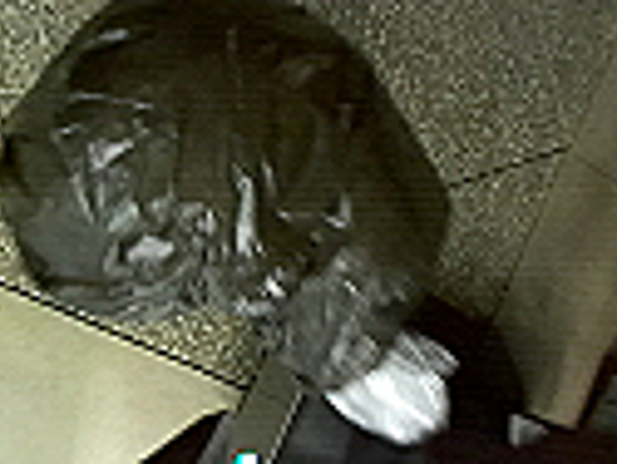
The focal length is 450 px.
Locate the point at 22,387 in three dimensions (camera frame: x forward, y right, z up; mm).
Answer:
(745, -486, -264)

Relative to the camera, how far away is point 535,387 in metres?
1.006

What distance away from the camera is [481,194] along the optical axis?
0.978 meters

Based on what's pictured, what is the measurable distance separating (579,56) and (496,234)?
0.460 m

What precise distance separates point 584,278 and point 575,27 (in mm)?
576

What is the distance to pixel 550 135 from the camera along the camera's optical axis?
1025mm

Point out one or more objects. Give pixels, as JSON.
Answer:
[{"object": "bag", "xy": [229, 160]}]

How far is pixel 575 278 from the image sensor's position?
1.048m

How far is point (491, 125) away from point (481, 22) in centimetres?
21.9

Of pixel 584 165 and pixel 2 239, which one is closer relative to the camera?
pixel 2 239

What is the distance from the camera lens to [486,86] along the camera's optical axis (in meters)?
0.973

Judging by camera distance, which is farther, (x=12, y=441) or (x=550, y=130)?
(x=550, y=130)

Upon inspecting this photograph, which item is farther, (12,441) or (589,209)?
(589,209)

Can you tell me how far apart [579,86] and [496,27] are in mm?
253

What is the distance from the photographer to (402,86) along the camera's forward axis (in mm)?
917

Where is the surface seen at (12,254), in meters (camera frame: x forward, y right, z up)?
(0.723, -0.488, -0.037)

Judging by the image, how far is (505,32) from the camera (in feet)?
3.215

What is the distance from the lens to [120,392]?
0.783m
